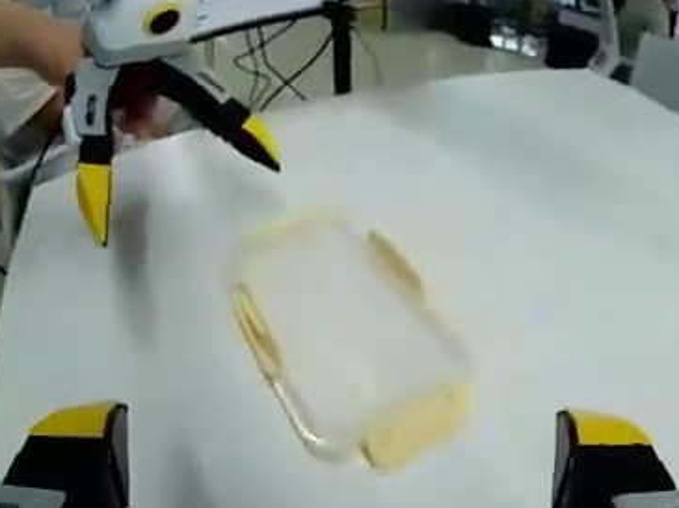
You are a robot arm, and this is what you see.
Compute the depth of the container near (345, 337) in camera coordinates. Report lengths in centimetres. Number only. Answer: 23.6
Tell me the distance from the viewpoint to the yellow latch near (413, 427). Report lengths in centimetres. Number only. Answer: 18.3
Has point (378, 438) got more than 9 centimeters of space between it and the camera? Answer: yes
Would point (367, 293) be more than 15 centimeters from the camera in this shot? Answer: yes
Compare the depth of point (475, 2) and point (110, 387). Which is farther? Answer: point (475, 2)
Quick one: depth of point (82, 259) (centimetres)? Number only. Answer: 29.6
